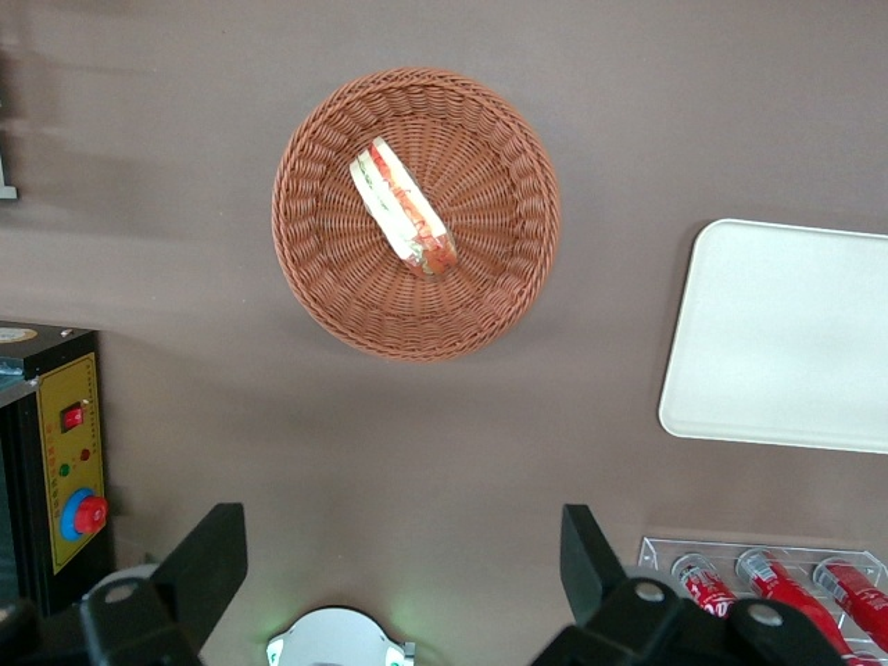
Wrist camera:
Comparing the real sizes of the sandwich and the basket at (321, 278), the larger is the basket.
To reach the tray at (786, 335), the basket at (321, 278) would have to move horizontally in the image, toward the right.
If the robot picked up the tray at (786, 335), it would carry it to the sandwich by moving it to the left in the frame.
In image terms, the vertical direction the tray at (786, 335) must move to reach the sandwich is up.
